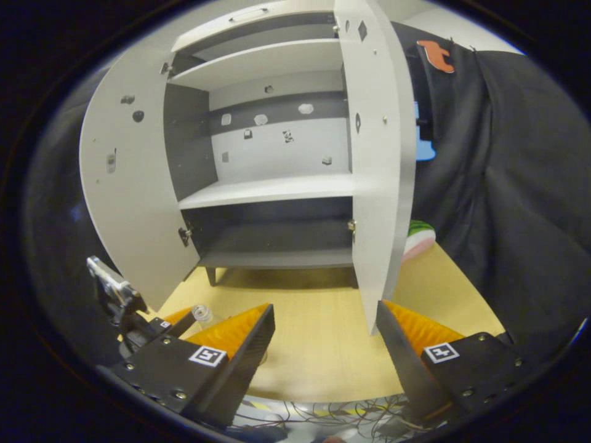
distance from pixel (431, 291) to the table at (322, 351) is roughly 38.4 cm
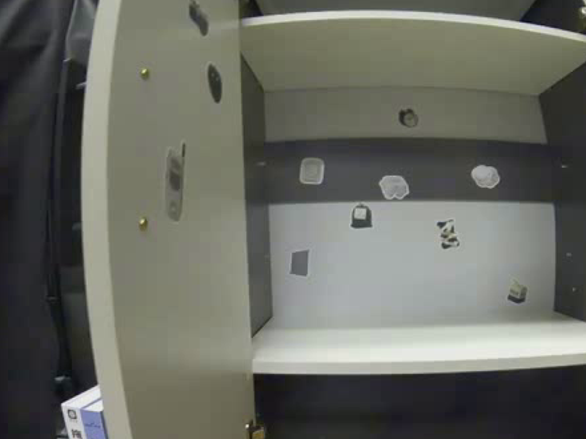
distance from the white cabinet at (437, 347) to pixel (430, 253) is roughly 25.7 cm
